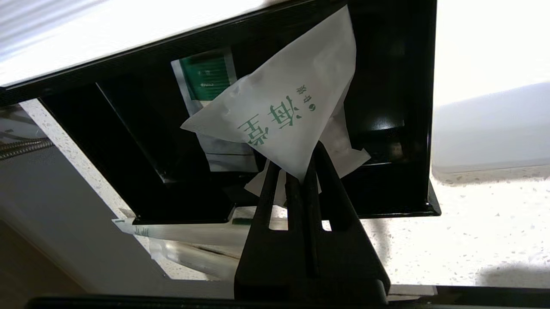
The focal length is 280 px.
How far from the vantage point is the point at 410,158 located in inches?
6.68

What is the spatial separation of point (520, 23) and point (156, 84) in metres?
0.215

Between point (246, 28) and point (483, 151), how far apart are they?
175 millimetres

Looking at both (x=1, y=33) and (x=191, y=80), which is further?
(x=191, y=80)

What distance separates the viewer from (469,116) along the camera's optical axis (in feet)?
0.567

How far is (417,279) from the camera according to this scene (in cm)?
27.4

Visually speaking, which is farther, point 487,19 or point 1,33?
point 487,19

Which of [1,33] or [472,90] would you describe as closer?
[1,33]

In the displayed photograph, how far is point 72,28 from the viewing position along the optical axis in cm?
11.7

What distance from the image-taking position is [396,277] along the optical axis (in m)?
0.279

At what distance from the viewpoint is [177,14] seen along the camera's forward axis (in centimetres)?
10.5

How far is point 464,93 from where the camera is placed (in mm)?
166

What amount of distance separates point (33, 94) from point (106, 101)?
0.181 ft

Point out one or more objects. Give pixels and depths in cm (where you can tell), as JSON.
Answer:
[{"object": "white sachet", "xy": [284, 103]}, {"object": "green-and-white packet", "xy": [206, 81], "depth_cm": 17.0}]

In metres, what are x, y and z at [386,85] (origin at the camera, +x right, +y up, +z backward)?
(0.064, 0.042, -0.162)

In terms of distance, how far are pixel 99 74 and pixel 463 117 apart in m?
0.204

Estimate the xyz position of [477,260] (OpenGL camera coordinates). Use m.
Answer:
(0.175, -0.091, -0.242)

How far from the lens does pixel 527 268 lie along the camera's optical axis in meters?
0.236
